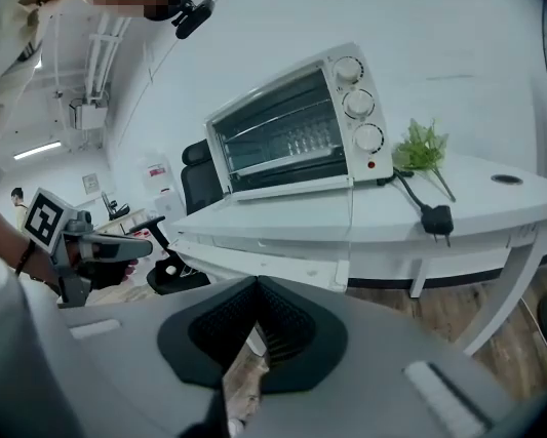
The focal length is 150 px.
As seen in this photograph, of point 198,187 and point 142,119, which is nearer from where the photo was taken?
point 198,187

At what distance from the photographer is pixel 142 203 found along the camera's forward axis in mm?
2040

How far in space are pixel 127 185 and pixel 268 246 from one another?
3625mm

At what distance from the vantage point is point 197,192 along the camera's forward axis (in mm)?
998

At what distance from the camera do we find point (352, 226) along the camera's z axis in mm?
173

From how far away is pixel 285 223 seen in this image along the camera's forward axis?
234mm

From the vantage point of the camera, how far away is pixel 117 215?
1.93 meters

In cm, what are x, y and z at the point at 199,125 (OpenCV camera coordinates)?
(-54.1, -68.3, 93.9)

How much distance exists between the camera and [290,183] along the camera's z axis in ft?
1.16

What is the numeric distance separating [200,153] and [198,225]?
82.0 centimetres

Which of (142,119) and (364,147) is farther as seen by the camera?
(142,119)

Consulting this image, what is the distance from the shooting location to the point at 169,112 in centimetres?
102.2

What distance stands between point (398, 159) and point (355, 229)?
30.6cm

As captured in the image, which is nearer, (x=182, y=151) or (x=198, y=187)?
(x=198, y=187)

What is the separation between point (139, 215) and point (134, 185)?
0.68 meters

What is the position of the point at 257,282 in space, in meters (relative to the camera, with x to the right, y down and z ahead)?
(-0.011, 0.043, 0.102)

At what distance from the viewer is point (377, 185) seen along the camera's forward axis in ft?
0.90

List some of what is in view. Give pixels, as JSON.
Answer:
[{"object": "power plug", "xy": [435, 219]}, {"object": "green sprig", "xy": [422, 152]}]
